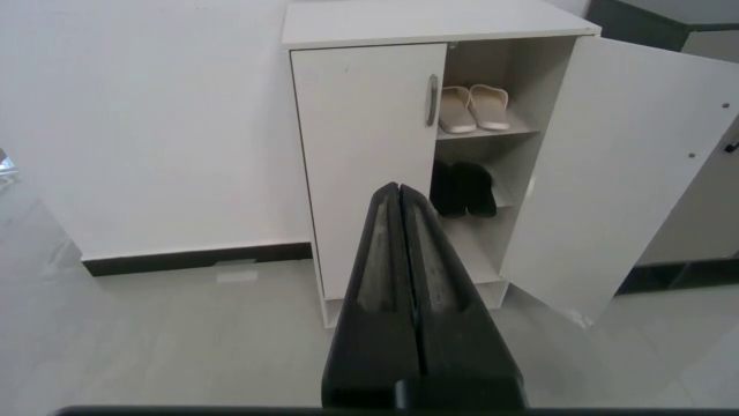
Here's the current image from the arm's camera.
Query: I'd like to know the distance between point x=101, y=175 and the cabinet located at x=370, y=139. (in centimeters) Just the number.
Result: 70.5
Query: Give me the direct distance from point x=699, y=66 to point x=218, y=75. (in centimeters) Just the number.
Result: 83.5
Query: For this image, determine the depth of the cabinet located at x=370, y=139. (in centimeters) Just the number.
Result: 66.0
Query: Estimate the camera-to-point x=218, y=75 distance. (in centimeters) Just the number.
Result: 79.8
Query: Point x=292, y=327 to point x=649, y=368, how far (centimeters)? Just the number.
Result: 91.4
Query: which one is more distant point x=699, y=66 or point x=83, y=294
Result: point x=83, y=294
